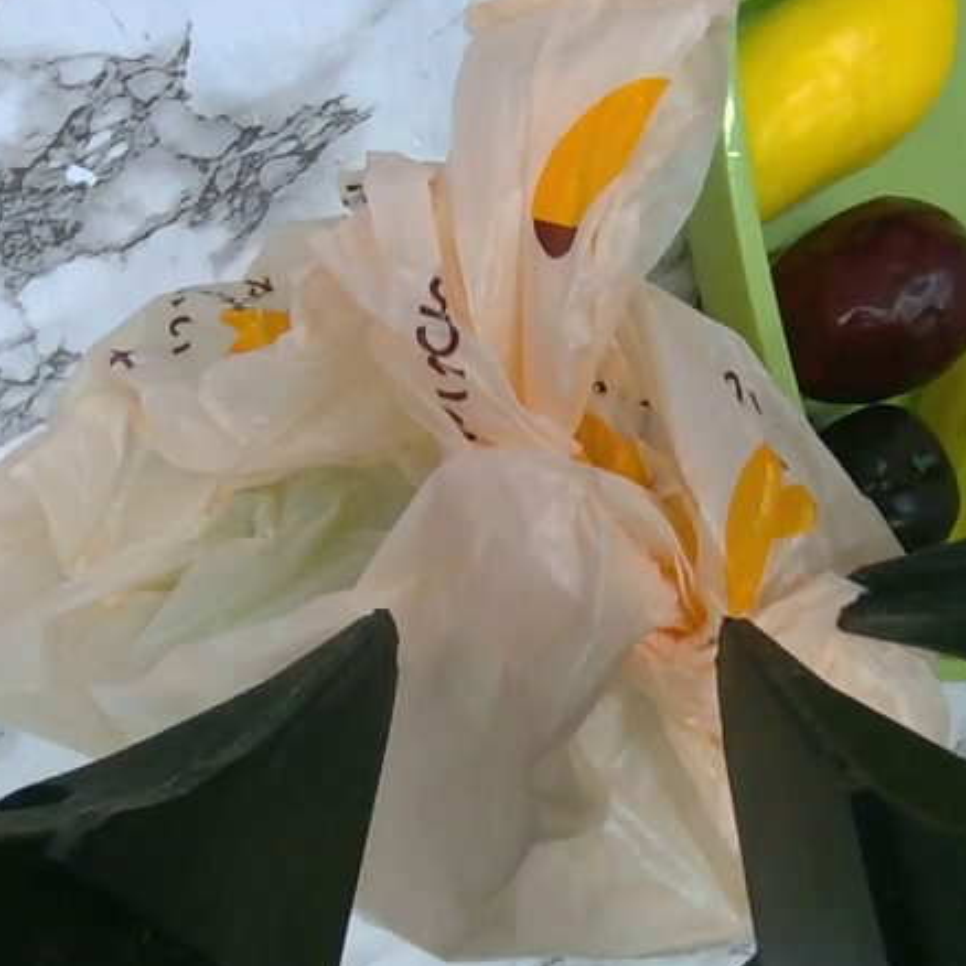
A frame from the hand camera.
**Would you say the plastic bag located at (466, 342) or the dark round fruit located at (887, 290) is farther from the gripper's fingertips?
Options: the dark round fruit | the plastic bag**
the dark round fruit

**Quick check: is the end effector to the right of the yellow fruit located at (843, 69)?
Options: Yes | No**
No

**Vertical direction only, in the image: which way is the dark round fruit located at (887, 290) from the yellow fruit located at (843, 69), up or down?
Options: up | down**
down

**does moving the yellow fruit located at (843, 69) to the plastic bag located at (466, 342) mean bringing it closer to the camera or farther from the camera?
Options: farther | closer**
closer

